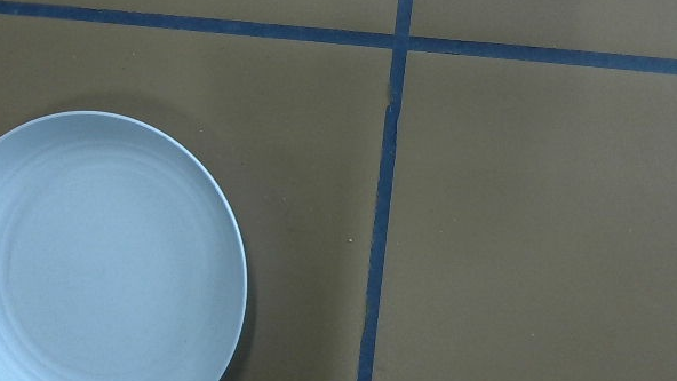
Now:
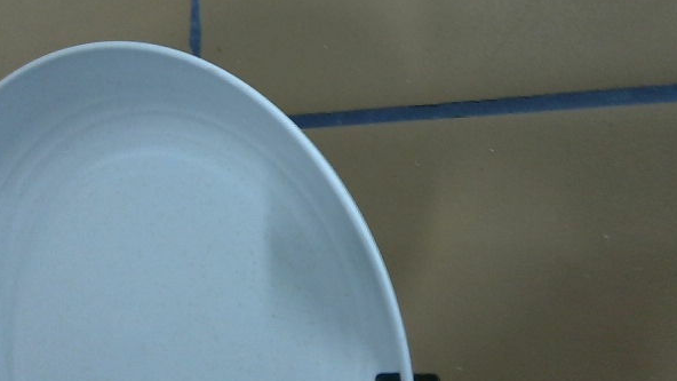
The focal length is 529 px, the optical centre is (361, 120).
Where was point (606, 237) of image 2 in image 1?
[201, 132]
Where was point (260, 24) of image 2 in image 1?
out of view
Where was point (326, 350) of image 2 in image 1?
out of view
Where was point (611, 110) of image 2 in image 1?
[223, 36]
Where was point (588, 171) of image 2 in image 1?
[198, 81]
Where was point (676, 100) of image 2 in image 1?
[269, 36]
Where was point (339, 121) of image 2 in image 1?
[14, 11]
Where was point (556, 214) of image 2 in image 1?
[169, 111]
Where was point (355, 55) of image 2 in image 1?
out of view
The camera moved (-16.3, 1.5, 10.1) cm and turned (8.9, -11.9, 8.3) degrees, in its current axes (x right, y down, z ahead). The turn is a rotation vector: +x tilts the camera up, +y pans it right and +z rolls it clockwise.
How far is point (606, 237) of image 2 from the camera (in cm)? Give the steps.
Same point in image 1: (201, 132)
Lens distortion: small
Without the rotation = (201, 132) rotated by (-8.9, 11.9, -8.3) degrees = (323, 228)
Shift in x = 323 - 606 = -283 px
Pixels from centre = 323 - 361 = -38 px
Depth = (focal length × move right - pixels from centre × move ahead) / shift = (529 × (-16.3) - (-38) × 10.1) / (-283) = (-8622.7 - (-383.8)) / (-283) = -8238.9 / (-283) = 29.1 cm
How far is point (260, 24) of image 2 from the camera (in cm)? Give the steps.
Same point in image 1: out of view, so can't triangulate
Depth ≈ 37.8 cm
